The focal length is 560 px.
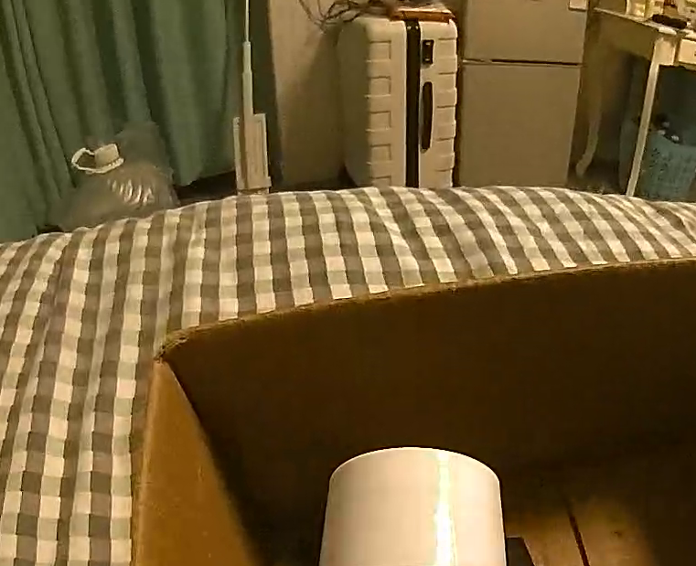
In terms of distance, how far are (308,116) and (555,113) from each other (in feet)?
2.79

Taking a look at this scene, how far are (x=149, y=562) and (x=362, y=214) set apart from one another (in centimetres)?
26.1

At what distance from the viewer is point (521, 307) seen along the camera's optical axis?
0.14 m

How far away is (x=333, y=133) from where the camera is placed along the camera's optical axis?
2032 mm

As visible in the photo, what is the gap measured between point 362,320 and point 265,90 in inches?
76.64

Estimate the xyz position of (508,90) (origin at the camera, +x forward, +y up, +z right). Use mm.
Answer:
(1635, 616, 474)

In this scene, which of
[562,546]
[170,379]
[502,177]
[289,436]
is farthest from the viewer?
[502,177]

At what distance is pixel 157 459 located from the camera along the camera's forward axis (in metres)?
0.10

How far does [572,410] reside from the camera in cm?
17.0

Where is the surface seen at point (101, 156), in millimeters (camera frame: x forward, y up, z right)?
(1313, 344, -618)

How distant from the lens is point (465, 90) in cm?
160.7

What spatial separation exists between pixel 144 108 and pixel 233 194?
1.566 feet

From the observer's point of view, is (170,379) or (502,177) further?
(502,177)

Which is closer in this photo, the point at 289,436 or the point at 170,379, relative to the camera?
the point at 170,379

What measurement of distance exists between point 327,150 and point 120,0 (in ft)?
3.17

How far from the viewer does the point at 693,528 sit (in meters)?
0.17

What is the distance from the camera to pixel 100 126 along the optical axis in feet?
6.19

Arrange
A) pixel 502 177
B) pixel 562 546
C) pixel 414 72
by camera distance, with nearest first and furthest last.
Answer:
pixel 562 546
pixel 414 72
pixel 502 177

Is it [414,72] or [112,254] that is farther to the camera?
[414,72]

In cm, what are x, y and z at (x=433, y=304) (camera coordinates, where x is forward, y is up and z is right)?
(13.1, -0.5, 2.0)

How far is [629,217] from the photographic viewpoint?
13.49 inches

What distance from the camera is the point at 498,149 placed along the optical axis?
174.1 cm

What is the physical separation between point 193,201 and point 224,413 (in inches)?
77.18
